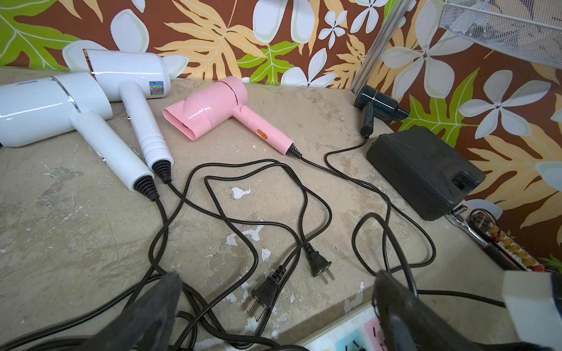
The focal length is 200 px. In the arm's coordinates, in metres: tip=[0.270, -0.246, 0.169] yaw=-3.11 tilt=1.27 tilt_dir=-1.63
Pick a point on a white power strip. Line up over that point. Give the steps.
White power strip: at (354, 333)
Spot straight below the gripper: (235, 334)
Error right in the image ≈ 0.124 m
Error up in the image ≈ 0.003 m
Image right, in the arm's axes = (cos(yaw), sin(yaw)) = (cos(-3.11), sin(-3.11)) = (-1.000, -0.032)
Image up, in the arm's axes = (-sin(yaw), cos(yaw)) = (0.032, -1.000)
Move = error right · image right + error up · image up = 0.124 · (-1.000, -0.032) + 0.003 · (0.032, -1.000) = (-0.124, -0.007) m
Target = tip + move = (0.270, -0.246) + (-0.124, -0.007) = (0.146, -0.253) m
Length of the move = √((-0.124)² + (-0.007)²) = 0.124 m
Lined up before moving (within 0.02 m)? 0.124 ≥ 0.02, so no
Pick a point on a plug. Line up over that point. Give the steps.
Plug: at (320, 265)
Spot straight below the gripper: (235, 334)
Error right in the image ≈ 0.102 m
Error up in the image ≈ 0.073 m
Image right, in the arm's axes = (cos(yaw), sin(yaw)) = (cos(-3.11), sin(-3.11)) = (-1.000, -0.032)
Image up, in the arm's axes = (-sin(yaw), cos(yaw)) = (0.032, -1.000)
Move = error right · image right + error up · image up = 0.102 · (-1.000, -0.032) + 0.073 · (0.032, -1.000) = (-0.100, -0.076) m
Target = tip + move = (0.270, -0.246) + (-0.100, -0.076) = (0.170, -0.322) m
Length of the move = √((-0.100)² + (-0.076)²) = 0.126 m
Lined up before moving (within 0.02 m)? 0.126 ≥ 0.02, so no
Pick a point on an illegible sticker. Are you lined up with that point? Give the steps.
Illegible sticker: at (157, 85)
Spot straight below the gripper: (235, 334)
Error right in the image ≈ -0.202 m
Error up in the image ≈ 0.330 m
Image right, in the arm's axes = (cos(yaw), sin(yaw)) = (cos(-3.11), sin(-3.11)) = (-1.000, -0.032)
Image up, in the arm's axes = (-sin(yaw), cos(yaw)) = (0.032, -1.000)
Move = error right · image right + error up · image up = -0.202 · (-1.000, -0.032) + 0.330 · (0.032, -1.000) = (0.213, -0.324) m
Target = tip + move = (0.270, -0.246) + (0.213, -0.324) = (0.483, -0.570) m
Length of the move = √(0.213² + (-0.324)²) = 0.388 m
Lined up (within 0.02 m)? 0.388 ≥ 0.02, so no
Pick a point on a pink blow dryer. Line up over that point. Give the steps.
Pink blow dryer: at (211, 105)
Spot straight below the gripper: (235, 334)
Error right in the image ≈ -0.095 m
Error up in the image ≈ 0.289 m
Image right, in the arm's axes = (cos(yaw), sin(yaw)) = (cos(-3.11), sin(-3.11)) = (-1.000, -0.032)
Image up, in the arm's axes = (-sin(yaw), cos(yaw)) = (0.032, -1.000)
Move = error right · image right + error up · image up = -0.095 · (-1.000, -0.032) + 0.289 · (0.032, -1.000) = (0.104, -0.286) m
Target = tip + move = (0.270, -0.246) + (0.104, -0.286) = (0.374, -0.532) m
Length of the move = √(0.104² + (-0.286)²) = 0.304 m
Lined up before moving (within 0.02 m)? 0.304 ≥ 0.02, so no
